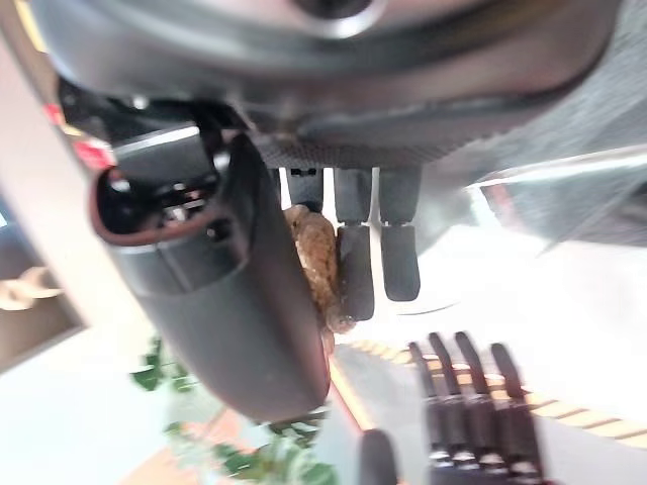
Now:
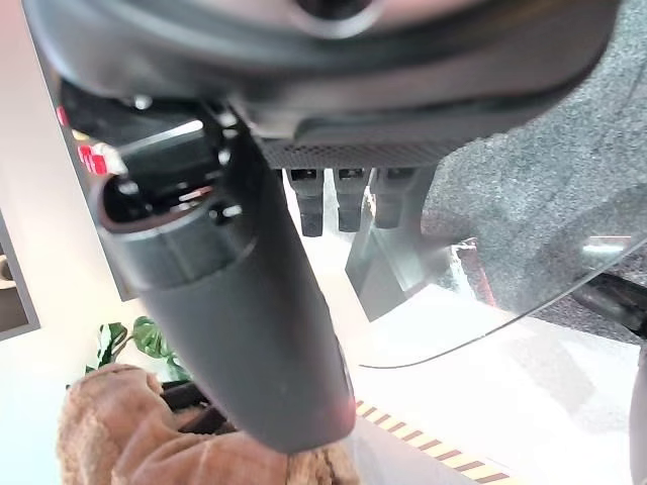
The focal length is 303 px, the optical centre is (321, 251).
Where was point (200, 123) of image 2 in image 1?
moved
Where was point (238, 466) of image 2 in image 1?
hidden
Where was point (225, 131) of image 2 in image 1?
on the gripper
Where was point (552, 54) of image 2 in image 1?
on the gripper
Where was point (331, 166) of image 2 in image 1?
on the gripper
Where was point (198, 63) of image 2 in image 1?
on the gripper
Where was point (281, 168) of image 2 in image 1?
on the gripper
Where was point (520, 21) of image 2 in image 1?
on the gripper
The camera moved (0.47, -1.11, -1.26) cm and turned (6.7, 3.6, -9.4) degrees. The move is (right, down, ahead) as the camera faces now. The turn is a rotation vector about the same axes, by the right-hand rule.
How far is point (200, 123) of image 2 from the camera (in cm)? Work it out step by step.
Match in image 1: it moved, so can't triangulate
Estimated depth: about 5.6 cm
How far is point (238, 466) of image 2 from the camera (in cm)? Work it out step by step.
Match in image 1: hidden, so can't triangulate
Estimated depth: about 15.9 cm
